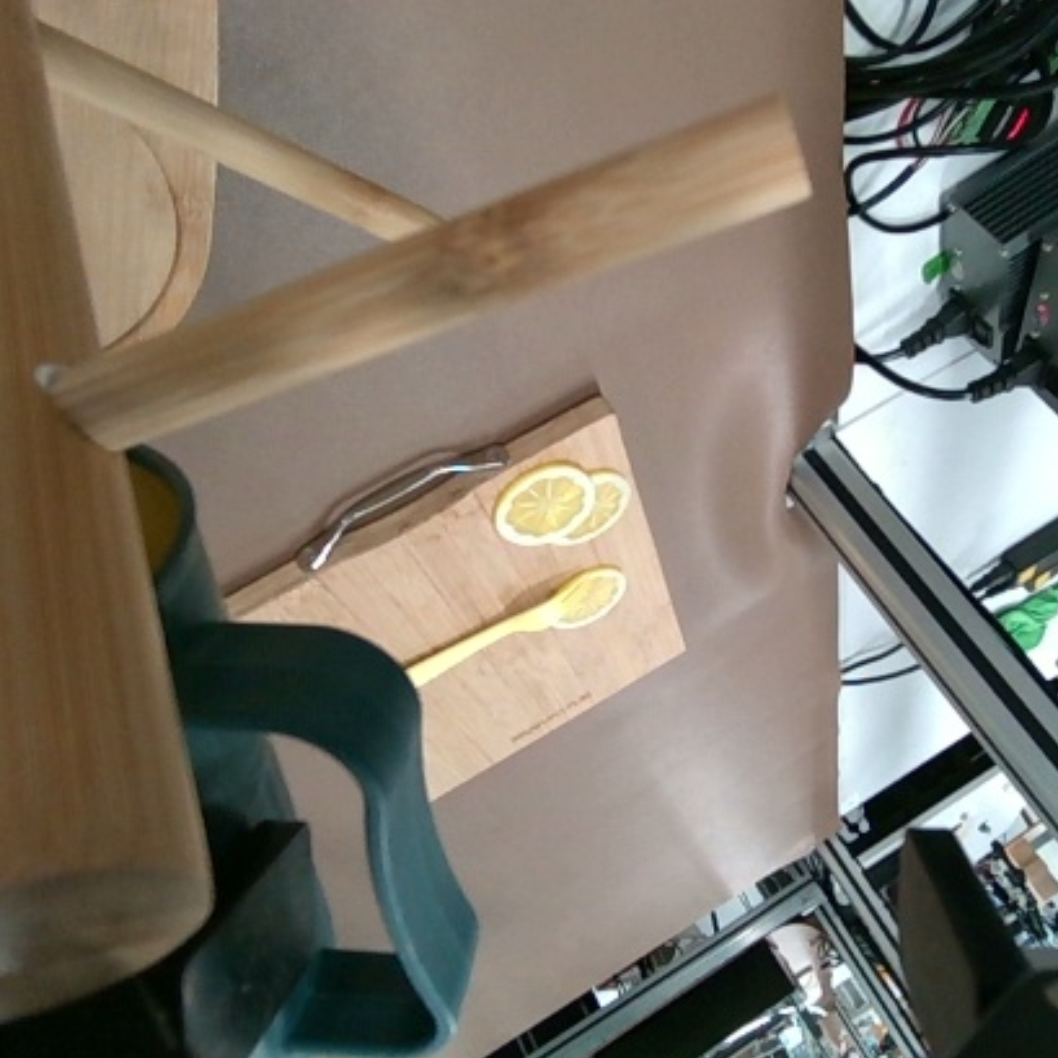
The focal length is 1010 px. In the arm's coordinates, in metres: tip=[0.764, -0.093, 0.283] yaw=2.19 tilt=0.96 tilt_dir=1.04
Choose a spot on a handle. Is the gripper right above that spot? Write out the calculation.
Handle: at (399, 490)
Going straight down, the gripper lands at: (173, 88)
Error right in the image ~ 0.022 m
Error up in the image ~ -0.232 m
Image right, in the arm's axes = (cos(yaw), sin(yaw)) = (cos(2.19), sin(2.19)) = (-0.580, 0.814)
Image up, in the arm's axes = (-sin(yaw), cos(yaw)) = (-0.814, -0.580)
Move = error right * image right + error up * image up = 0.022 * (-0.580, 0.814) + (-0.232) * (-0.814, -0.580) = (0.176, 0.152) m
New position = tip + move = (0.764, -0.093) + (0.176, 0.152) = (0.940, 0.059) m
Length of the move = sqrt(0.176**2 + 0.152**2) = 0.233 m
Lined up (within 0.02 m)? 0.233 >= 0.02, so no
